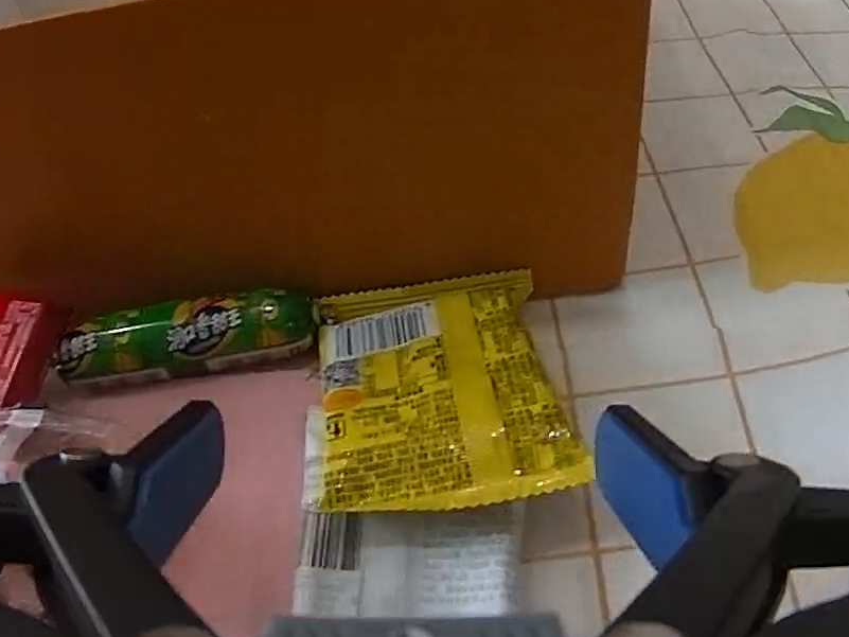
Left or right: which way does the green roll travel to reach the red bar in this shot?
A. left
B. right

A.

With the open orange box at column 213, row 141 as the reference, is the red bar to its left or right in the image?
A. right
B. left

B.

From the camera's view, to reach the yellow packet at column 436, row 395, which way must the open orange box at column 213, row 141 travel horizontally?
A. right
B. left

A.

In this gripper camera view, is the green roll too wide to fit between fingers that open to 1 cm?
A. No
B. Yes

B.

So in this shot, is the red bar right or left of the white packet at column 414, row 560?
A. left
B. right

A.

To head to the green roll, should the open orange box at column 213, row 141 move down or up in the image?
A. up
B. down

B.

